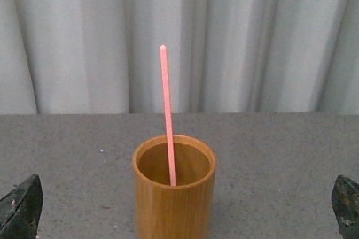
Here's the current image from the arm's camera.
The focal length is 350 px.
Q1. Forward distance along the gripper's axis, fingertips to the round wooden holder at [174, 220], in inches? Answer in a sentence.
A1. The remaining forward travel before the fingers are even with the round wooden holder at [174, 220] is 6.4 in.

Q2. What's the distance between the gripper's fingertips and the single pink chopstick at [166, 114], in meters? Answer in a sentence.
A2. The single pink chopstick at [166, 114] sits 0.277 m from the gripper's fingertips.

